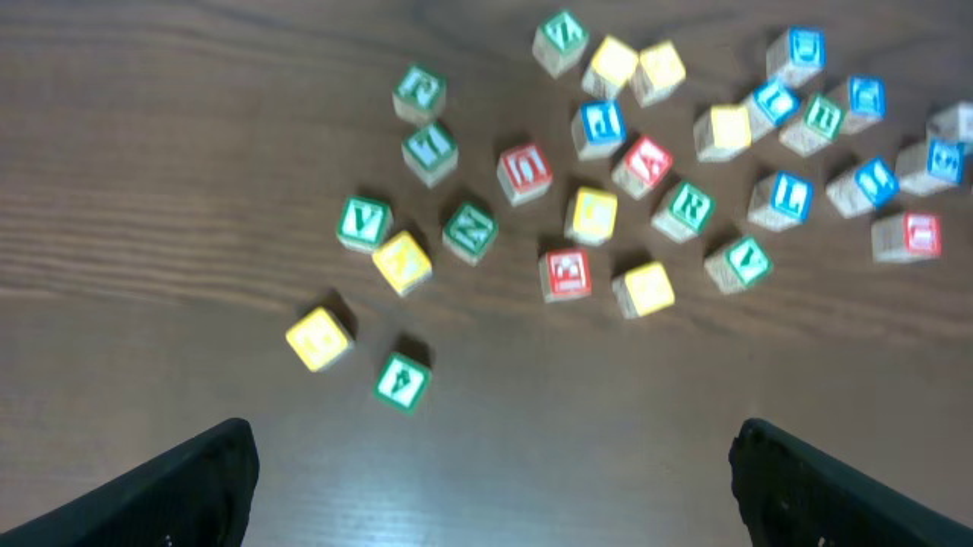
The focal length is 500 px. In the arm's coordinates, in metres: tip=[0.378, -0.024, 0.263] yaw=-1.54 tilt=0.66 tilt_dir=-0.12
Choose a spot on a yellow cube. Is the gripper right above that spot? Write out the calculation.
Yellow cube: at (400, 259)
Spot straight below the gripper: (445, 392)
Offset right in the picture ≈ -0.034 m
Offset up in the picture ≈ 0.090 m
Picture right, in the arm's axes = (cos(yaw), sin(yaw)) = (cos(-1.54), sin(-1.54)) = (0.031, -1.000)
Picture up, in the arm's axes = (-sin(yaw), cos(yaw)) = (1.000, 0.031)
Move = offset right × picture right + offset up × picture up = -0.034 × (0.031, -1.000) + 0.090 × (1.000, 0.031) = (0.089, 0.037) m
Target = tip + move = (0.378, -0.024) + (0.089, 0.037) = (0.467, 0.013) m
Length of the move = √(0.089² + 0.037²) = 0.096 m
Lined up (within 0.02 m)? 0.096 ≥ 0.02, so no
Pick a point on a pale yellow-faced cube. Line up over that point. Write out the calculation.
Pale yellow-faced cube: at (613, 66)
Spot straight below the gripper: (445, 392)
Offset right in the picture ≈ 0.121 m
Offset up in the picture ≈ 0.245 m
Picture right, in the arm's axes = (cos(yaw), sin(yaw)) = (cos(-1.54), sin(-1.54)) = (0.031, -1.000)
Picture up, in the arm's axes = (-sin(yaw), cos(yaw)) = (1.000, 0.031)
Move = offset right × picture right + offset up × picture up = 0.121 × (0.031, -1.000) + 0.245 × (1.000, 0.031) = (0.249, -0.113) m
Target = tip + move = (0.378, -0.024) + (0.249, -0.113) = (0.627, -0.137) m
Length of the move = √(0.249² + (-0.113)²) = 0.273 m
Lined up already (within 0.02 m)? 0.273 ≥ 0.02, so no
